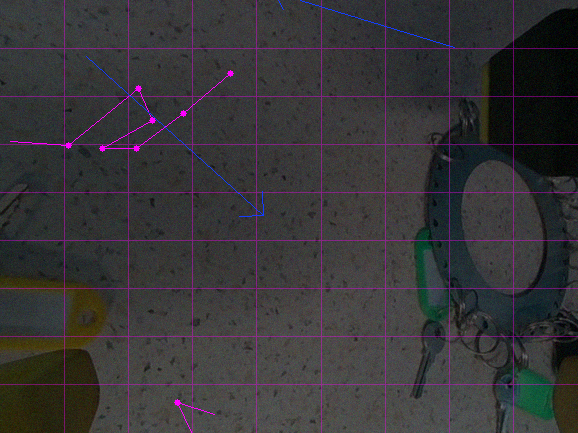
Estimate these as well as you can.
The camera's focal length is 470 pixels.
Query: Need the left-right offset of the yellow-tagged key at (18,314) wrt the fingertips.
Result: 0.096 m to the left
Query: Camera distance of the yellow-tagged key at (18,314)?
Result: About 0.145 m
